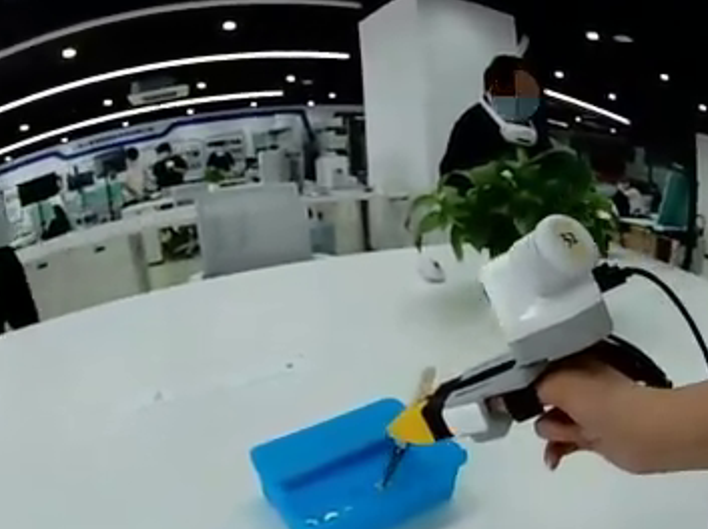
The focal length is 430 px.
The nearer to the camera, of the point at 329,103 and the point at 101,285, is the point at 101,285.
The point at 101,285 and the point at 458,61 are 2.84 m apart.
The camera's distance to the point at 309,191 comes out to 3.25 m.
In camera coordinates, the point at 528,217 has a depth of 0.63 m.
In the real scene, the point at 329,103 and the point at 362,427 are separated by 5.97 m, point to point.
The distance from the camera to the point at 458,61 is 2.83 m.
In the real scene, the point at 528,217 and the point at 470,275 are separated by 0.42 m, point to point.
